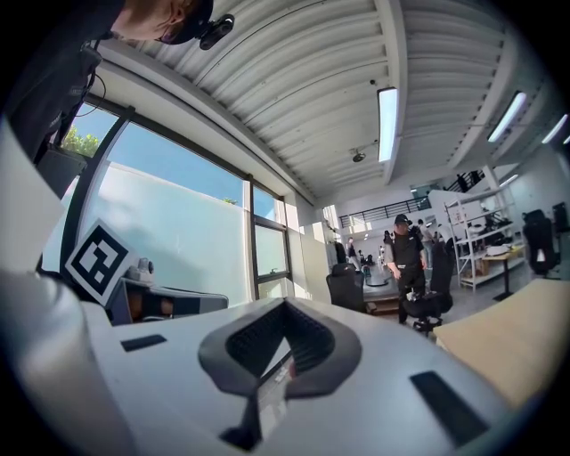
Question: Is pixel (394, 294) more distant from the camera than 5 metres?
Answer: no

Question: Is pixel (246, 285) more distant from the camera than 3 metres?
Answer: no

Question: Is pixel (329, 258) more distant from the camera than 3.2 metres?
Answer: no

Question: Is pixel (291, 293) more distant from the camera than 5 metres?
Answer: no

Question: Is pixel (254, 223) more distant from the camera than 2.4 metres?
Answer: no

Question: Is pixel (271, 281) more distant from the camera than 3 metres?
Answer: no

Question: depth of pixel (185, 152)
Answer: 1.08 metres

